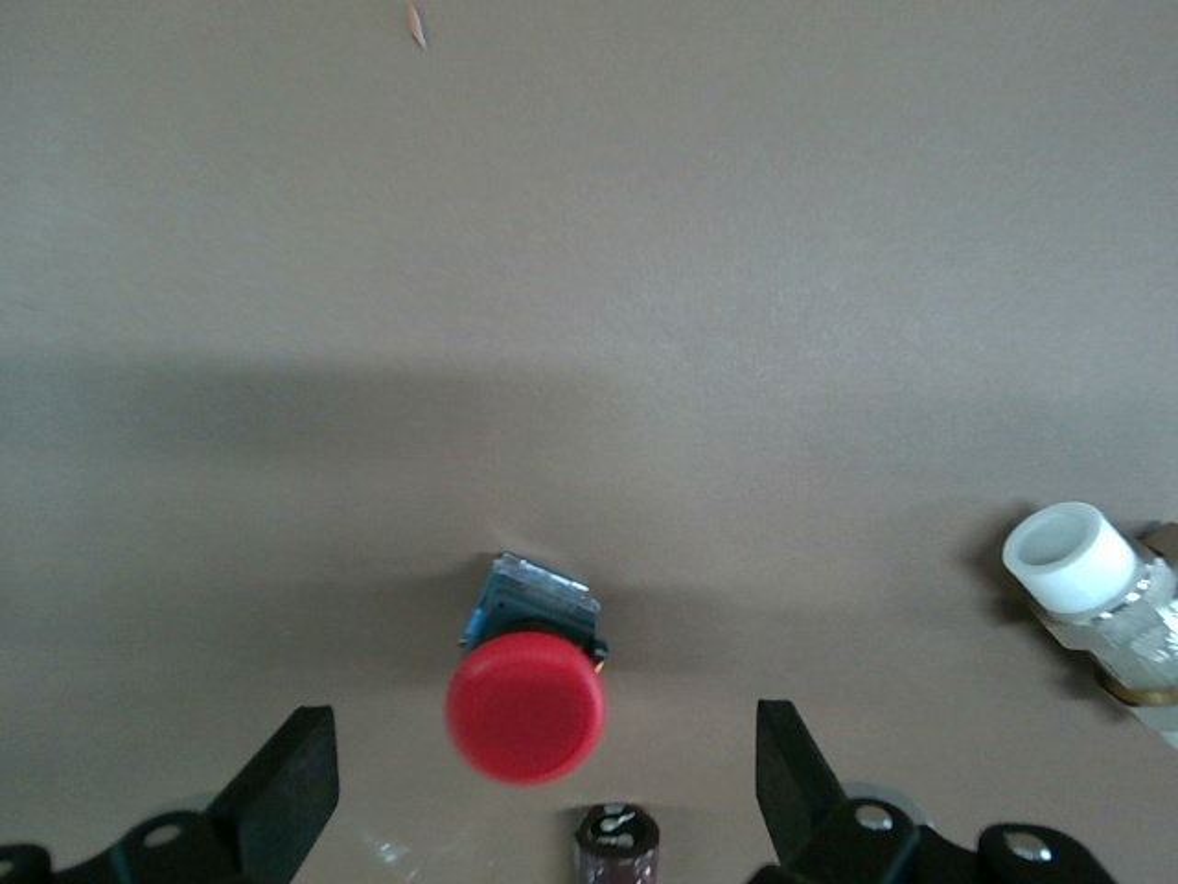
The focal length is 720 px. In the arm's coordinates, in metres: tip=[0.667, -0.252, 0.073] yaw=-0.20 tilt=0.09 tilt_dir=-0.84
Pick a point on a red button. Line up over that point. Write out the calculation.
Red button: at (527, 706)
Spot straight below the gripper: (549, 700)
Error right in the picture ≈ -0.006 m
Error up in the picture ≈ -0.001 m
Picture right, in the arm's axes = (cos(yaw), sin(yaw)) = (cos(-0.20), sin(-0.20)) = (0.980, -0.199)
Picture up, in the arm's axes = (-sin(yaw), cos(yaw)) = (0.199, 0.980)
Move = error right · picture right + error up · picture up = -0.006 · (0.980, -0.199) + (-0.001) · (0.199, 0.980) = (-0.006, 0.000) m
Goal = tip + move = (0.667, -0.252) + (-0.006, 0.000) = (0.661, -0.252) m
Distance to move = √((-0.006)² + 0.000²) = 0.006 m
Already lined up (within 0.02 m)? 0.006 < 0.02, so yes
